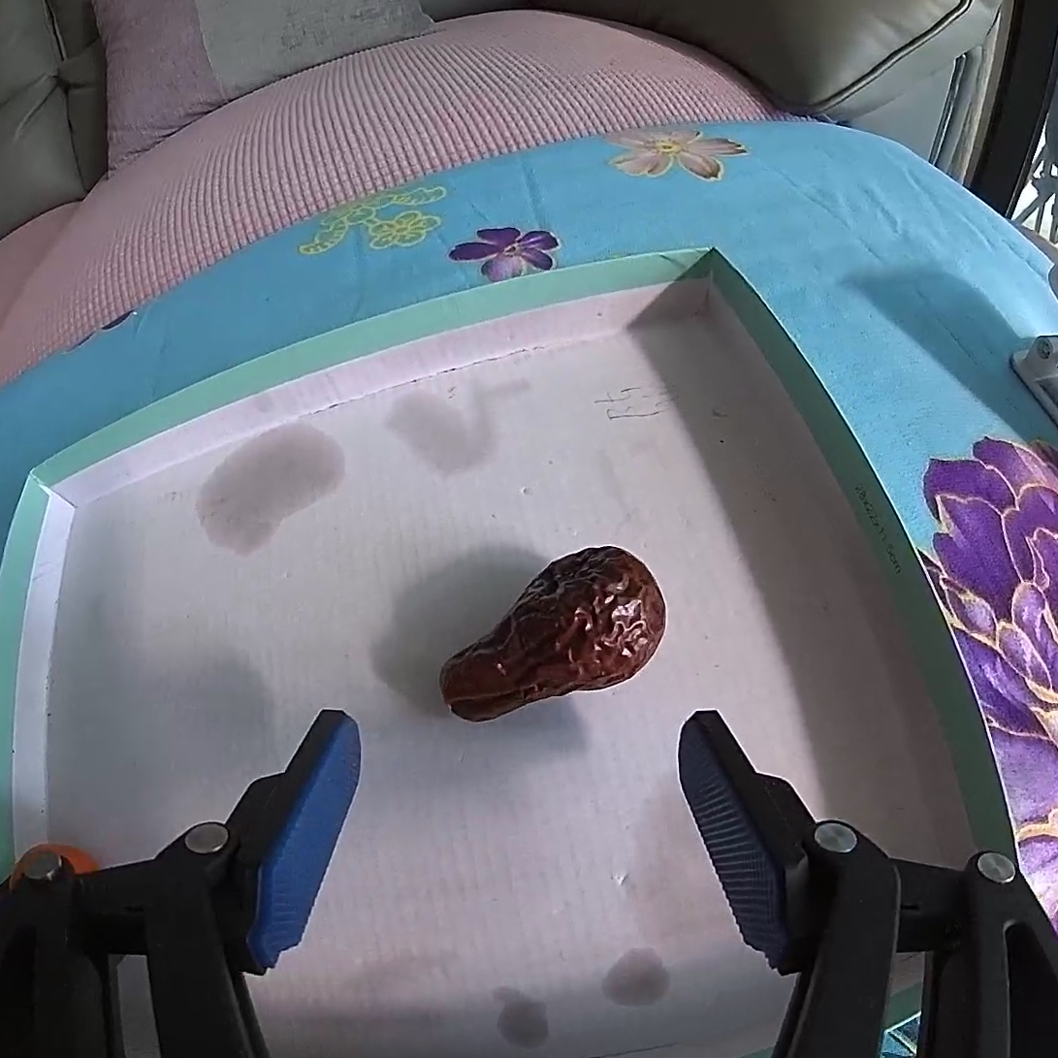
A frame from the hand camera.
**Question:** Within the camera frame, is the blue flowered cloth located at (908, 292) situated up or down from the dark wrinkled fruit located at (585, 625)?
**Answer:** Up.

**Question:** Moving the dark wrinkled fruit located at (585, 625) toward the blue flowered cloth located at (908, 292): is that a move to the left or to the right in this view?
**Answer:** Right.

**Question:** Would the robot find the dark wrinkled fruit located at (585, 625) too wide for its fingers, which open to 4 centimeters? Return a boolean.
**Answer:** False

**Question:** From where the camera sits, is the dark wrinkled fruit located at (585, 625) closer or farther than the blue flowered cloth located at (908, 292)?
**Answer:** Closer.

